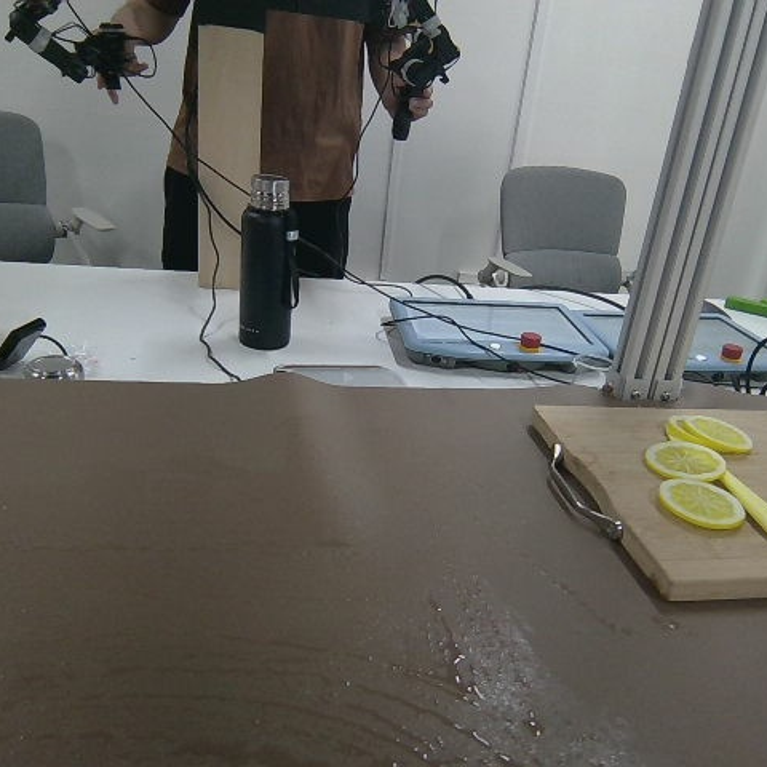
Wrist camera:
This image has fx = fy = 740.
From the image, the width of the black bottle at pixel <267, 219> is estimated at 6.7 cm.
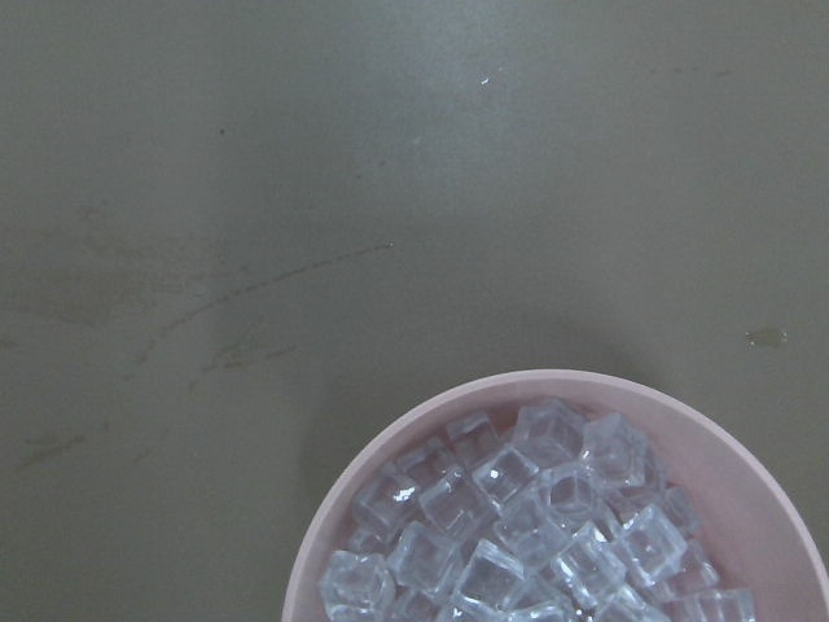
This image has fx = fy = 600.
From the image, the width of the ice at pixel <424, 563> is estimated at 2.7 cm.
